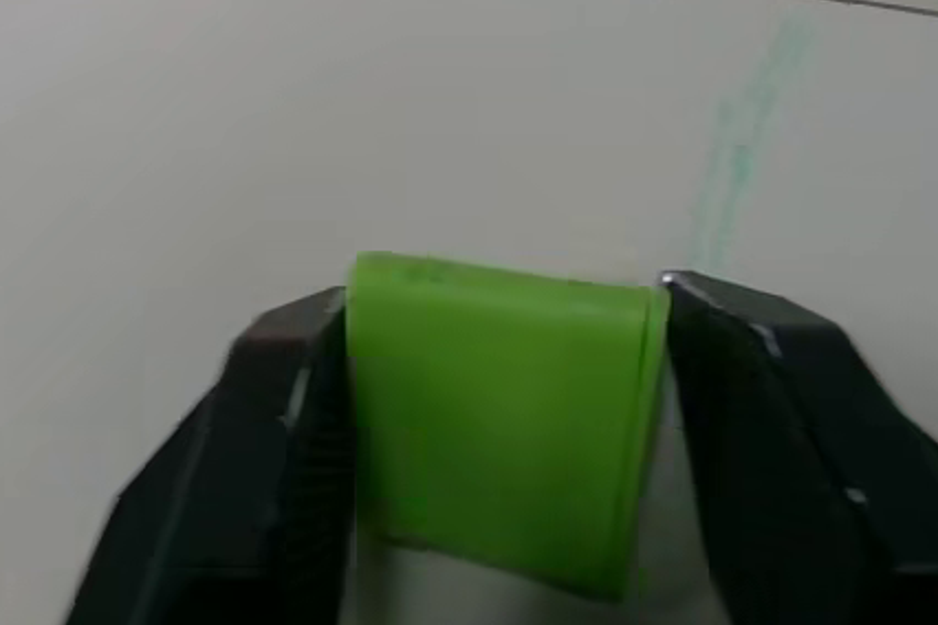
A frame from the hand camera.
* **grip width for the light green block at (x=496, y=425) (millimetres):** 29
